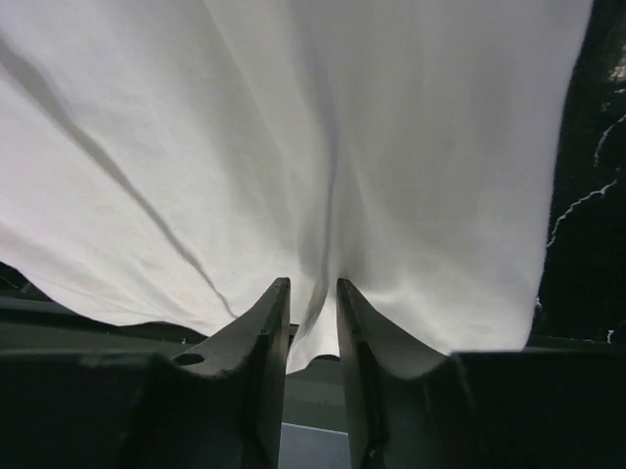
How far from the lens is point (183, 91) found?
0.118 metres

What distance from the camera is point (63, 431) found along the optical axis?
0.099ft

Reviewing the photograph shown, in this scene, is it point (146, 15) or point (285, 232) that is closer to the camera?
point (146, 15)

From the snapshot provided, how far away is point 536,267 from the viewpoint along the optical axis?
137 millimetres

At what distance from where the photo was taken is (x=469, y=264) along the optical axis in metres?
0.140

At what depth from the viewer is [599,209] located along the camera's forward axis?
0.386 ft

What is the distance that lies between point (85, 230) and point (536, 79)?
188 millimetres

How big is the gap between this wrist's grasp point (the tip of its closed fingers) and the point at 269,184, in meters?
0.043

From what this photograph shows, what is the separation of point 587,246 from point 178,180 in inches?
5.83

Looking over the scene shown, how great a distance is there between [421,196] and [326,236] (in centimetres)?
4.0

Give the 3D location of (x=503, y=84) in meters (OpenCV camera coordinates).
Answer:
(0.047, -0.039, 0.097)

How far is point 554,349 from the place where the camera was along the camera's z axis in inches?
6.80

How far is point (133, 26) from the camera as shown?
105 millimetres

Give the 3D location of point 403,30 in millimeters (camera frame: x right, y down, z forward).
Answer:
(21, -51, 93)

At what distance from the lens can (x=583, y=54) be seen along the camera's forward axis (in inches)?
3.50

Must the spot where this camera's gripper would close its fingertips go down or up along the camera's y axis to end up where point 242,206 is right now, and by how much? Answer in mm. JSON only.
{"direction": "up", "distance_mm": 32}

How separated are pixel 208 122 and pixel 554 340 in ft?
0.561

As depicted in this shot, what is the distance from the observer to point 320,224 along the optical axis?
14.4 cm

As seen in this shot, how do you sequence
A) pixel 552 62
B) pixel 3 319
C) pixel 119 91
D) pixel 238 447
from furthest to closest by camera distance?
1. pixel 3 319
2. pixel 119 91
3. pixel 552 62
4. pixel 238 447

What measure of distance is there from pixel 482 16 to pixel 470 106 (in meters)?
0.022

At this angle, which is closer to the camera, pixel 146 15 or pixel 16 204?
pixel 146 15

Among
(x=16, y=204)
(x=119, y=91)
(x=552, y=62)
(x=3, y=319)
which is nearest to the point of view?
(x=552, y=62)

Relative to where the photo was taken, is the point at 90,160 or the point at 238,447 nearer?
the point at 238,447

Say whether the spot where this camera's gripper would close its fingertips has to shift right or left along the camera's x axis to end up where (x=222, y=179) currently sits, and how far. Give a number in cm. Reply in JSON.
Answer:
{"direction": "left", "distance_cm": 3.3}

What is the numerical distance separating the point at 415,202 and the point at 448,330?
2.85 inches

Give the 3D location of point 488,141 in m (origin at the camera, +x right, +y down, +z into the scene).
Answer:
(0.049, -0.028, 0.108)

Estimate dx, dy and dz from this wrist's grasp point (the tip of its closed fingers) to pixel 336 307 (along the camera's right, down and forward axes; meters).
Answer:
(0.010, 0.010, 0.014)
